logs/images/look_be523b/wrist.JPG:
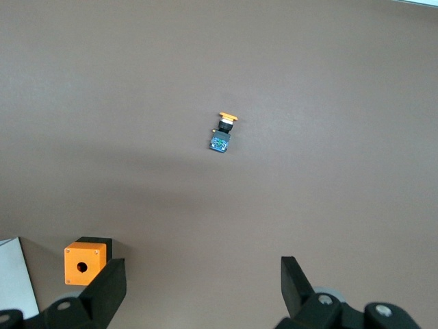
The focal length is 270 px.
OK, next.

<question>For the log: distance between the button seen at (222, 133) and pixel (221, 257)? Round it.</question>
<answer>Around 27 centimeters</answer>
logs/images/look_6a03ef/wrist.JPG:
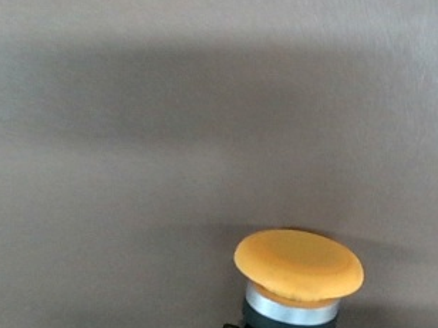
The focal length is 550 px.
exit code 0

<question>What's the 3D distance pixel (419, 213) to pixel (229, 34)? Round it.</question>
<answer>Around 8 centimeters</answer>
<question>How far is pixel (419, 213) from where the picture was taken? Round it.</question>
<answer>Around 17 centimeters</answer>
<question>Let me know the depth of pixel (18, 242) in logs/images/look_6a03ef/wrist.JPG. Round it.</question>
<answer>Around 19 centimeters</answer>
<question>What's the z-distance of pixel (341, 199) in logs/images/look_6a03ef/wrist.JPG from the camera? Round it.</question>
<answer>Around 17 centimeters</answer>
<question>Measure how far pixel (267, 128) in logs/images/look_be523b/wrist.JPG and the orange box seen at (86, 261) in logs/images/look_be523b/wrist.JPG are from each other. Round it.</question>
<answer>Around 46 centimeters</answer>
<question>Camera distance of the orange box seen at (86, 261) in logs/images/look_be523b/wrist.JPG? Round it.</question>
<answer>Around 53 centimeters</answer>
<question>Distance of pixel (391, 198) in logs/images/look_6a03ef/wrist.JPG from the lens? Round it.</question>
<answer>Around 17 centimeters</answer>
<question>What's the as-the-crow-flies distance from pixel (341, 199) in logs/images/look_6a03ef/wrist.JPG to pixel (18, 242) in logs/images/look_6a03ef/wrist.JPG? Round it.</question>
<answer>Around 11 centimeters</answer>
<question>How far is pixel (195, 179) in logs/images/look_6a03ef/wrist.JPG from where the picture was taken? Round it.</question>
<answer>Around 18 centimeters</answer>
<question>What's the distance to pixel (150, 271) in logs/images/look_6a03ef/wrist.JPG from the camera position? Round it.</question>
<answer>Around 19 centimeters</answer>
